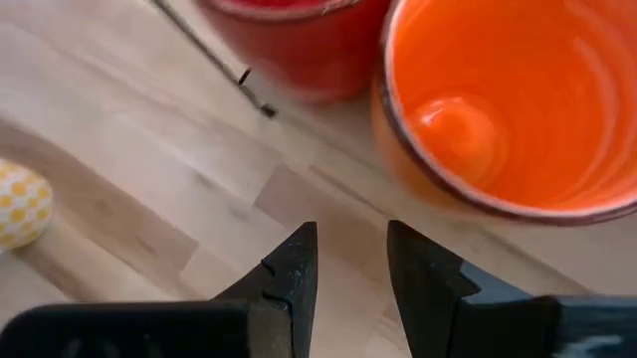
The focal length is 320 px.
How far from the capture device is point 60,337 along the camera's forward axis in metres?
0.035

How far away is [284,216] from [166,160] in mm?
103

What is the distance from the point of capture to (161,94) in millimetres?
259

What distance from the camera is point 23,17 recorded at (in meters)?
0.282

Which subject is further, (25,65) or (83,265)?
(25,65)

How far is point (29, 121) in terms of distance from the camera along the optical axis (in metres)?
0.267

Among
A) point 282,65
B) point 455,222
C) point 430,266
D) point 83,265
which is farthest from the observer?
point 83,265

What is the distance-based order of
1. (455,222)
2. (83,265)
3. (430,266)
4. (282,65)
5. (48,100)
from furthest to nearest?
1. (48,100)
2. (83,265)
3. (455,222)
4. (282,65)
5. (430,266)

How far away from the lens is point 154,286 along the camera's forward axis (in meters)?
0.237

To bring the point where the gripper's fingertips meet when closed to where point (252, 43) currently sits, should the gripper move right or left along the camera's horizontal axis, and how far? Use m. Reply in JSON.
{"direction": "left", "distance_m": 0.036}

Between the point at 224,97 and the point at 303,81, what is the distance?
0.131 meters

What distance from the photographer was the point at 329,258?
0.229 m

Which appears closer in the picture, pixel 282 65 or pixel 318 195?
pixel 282 65

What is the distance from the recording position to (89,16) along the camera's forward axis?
0.276 m

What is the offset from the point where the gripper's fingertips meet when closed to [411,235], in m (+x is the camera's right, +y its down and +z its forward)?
(0.015, -0.002, -0.015)

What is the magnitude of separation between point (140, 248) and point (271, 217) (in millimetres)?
103

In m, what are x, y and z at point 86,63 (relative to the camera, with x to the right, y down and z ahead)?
(-0.201, -0.099, 0.270)

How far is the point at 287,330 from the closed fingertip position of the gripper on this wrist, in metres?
0.059

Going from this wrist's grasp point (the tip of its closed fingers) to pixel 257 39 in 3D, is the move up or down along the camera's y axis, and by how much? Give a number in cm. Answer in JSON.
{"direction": "up", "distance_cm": 6.6}

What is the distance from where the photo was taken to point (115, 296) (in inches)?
9.42

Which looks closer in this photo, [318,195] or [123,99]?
[318,195]

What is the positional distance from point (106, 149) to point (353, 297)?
0.224 meters

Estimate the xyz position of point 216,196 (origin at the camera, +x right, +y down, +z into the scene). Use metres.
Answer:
(-0.081, 0.012, 0.242)

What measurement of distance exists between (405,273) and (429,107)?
136mm

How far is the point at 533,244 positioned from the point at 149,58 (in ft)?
1.062

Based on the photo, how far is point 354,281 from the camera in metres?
0.225

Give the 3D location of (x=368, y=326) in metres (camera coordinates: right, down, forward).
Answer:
(0.030, 0.100, 0.220)
